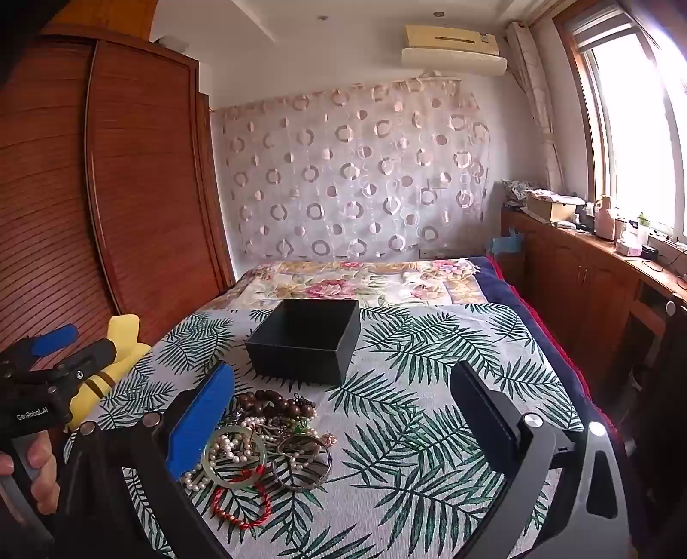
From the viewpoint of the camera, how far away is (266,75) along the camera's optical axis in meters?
1.73

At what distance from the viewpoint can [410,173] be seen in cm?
194.2

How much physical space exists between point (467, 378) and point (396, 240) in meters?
2.19

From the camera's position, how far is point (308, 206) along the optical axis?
85.36 inches

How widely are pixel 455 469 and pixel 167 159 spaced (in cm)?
145.3

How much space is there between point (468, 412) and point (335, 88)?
238.6cm

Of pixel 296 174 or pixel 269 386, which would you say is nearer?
pixel 269 386

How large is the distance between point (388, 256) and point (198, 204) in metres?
1.58

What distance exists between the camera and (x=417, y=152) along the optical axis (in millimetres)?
1856

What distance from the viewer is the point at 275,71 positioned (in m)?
1.71

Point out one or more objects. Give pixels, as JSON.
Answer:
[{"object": "cluttered wooden counter", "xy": [601, 258]}]

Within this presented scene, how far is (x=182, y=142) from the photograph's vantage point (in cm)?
103.2

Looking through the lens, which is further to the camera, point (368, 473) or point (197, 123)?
point (197, 123)

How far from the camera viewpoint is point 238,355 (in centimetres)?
39.9

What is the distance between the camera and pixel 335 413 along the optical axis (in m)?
0.28

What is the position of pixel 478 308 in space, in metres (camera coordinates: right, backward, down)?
(0.250, -0.437, 0.034)

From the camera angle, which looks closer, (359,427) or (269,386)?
(359,427)

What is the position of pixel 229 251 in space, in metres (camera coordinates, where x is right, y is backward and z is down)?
(-1.113, -2.426, -0.379)
